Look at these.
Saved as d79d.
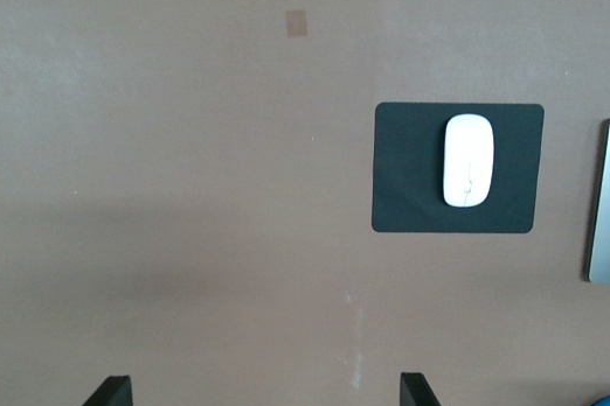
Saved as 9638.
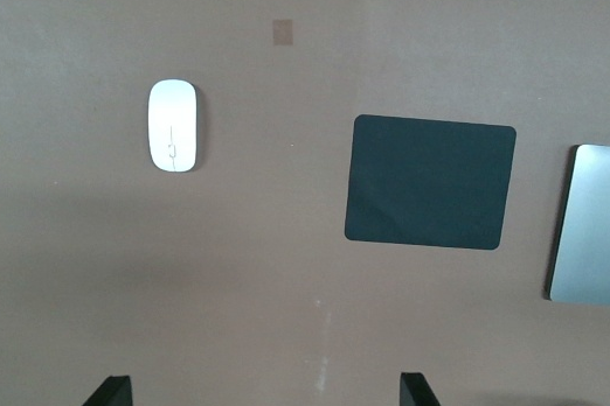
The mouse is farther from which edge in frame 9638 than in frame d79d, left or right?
right
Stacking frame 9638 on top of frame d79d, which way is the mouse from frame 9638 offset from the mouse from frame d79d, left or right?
left
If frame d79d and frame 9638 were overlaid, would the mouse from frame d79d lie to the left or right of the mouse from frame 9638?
right
